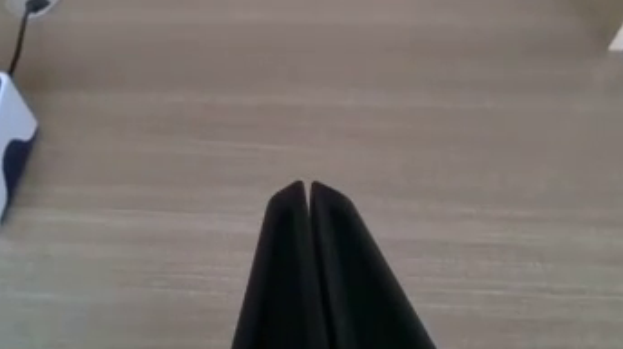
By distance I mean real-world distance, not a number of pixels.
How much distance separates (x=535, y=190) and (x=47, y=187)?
0.384 m

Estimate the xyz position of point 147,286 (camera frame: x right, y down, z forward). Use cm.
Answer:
(-11.7, 8.0, 40.8)

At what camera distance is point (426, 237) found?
44.7cm

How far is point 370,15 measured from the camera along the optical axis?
1.949 feet

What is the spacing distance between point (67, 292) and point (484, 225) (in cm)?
31.1

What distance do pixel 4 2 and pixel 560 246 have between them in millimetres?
559

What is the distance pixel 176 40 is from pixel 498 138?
30.3 centimetres

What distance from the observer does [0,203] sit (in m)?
0.432

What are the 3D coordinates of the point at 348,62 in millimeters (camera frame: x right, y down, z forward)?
(32, -101, 554)

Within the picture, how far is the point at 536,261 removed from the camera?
1.454 ft

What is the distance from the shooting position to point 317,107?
0.518 metres

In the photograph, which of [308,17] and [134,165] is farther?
[308,17]

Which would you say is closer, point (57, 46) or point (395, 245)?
point (395, 245)

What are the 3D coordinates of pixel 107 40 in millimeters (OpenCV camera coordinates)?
(-194, -127, 559)

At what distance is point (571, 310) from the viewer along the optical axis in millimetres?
422

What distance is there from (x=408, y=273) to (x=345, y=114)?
0.156 metres

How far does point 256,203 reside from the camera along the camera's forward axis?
45.6 cm

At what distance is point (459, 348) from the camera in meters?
0.398

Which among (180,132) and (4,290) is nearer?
(4,290)

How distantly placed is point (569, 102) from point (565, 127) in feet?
0.097

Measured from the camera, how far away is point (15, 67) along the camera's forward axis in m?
0.534
